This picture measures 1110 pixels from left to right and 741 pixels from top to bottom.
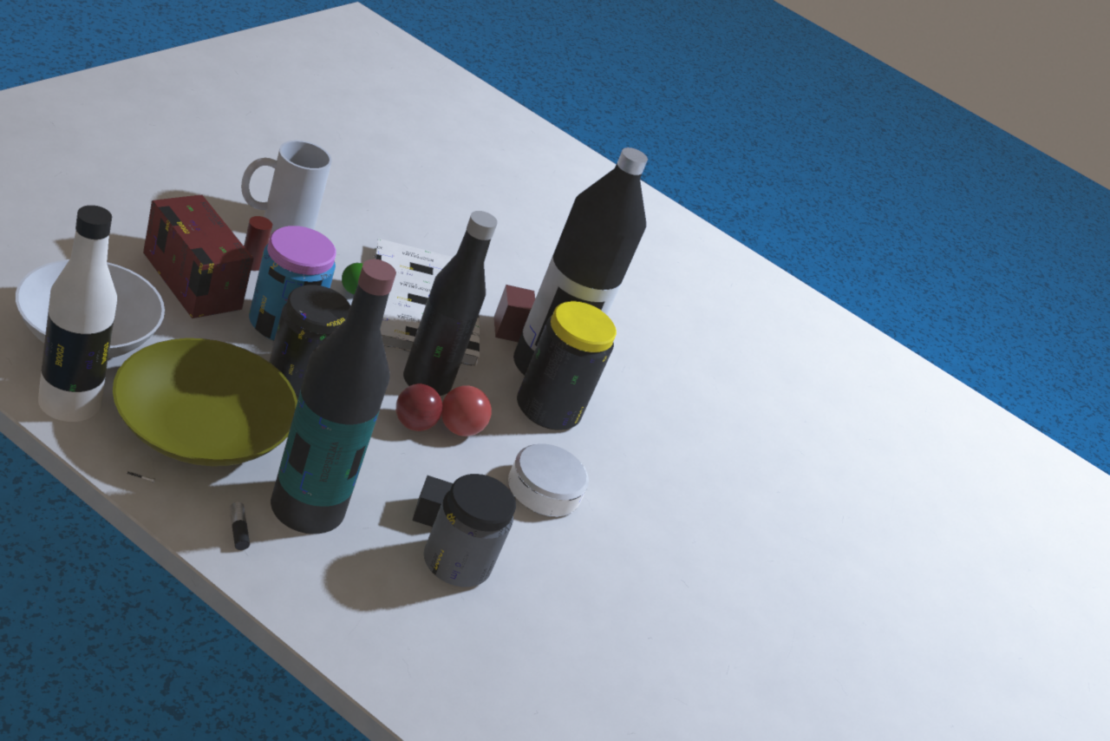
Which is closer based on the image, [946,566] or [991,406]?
[946,566]

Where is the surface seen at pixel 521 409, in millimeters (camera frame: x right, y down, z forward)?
(-39, 46, 1524)

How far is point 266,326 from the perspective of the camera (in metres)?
1.468

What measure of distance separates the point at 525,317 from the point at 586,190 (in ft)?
0.690

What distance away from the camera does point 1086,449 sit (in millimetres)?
3633

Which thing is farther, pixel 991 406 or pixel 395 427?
pixel 991 406

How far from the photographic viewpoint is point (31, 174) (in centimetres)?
157.4

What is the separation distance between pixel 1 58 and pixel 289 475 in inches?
101.85

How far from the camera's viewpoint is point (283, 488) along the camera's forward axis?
125.9cm

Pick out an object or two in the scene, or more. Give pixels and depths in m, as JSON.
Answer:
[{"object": "cylinder", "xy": [257, 239], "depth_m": 1.542}, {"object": "bottle", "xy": [336, 412], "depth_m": 1.182}]

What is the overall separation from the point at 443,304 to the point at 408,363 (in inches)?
4.28

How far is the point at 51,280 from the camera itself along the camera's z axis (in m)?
1.391

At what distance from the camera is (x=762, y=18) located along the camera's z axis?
17.991ft

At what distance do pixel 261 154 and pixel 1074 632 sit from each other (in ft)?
3.986

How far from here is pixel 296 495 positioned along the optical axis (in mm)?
1250

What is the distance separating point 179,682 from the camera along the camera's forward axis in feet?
6.964

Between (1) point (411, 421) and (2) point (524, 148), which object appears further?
(2) point (524, 148)

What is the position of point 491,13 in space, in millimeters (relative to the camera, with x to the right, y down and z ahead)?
(-227, -1268, 4602)
